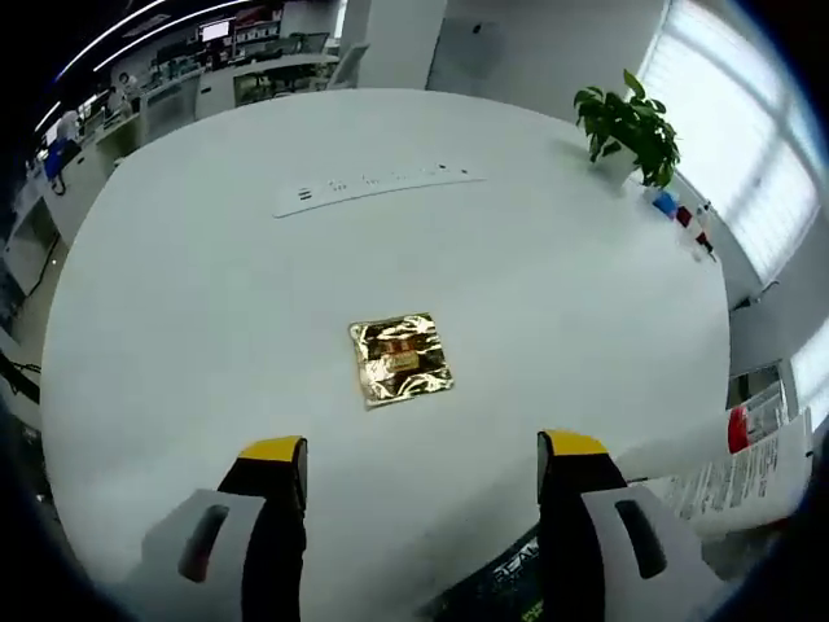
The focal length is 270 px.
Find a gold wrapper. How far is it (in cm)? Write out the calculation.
Location: (402, 359)
Opposite edges: (359, 366), (441, 346)
Size in pixels = sqrt((441 - 359)**2 + (366 - 346)**2) = 84 px
Physical size ~ 6.2 cm
Depth = focal length * physical size / size in pixels = 270 * 6.2 / 84 = 19.9 cm
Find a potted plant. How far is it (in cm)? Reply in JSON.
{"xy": [612, 119], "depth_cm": 47.3}
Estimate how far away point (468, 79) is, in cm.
220.4
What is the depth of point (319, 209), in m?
0.27
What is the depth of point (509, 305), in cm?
24.0
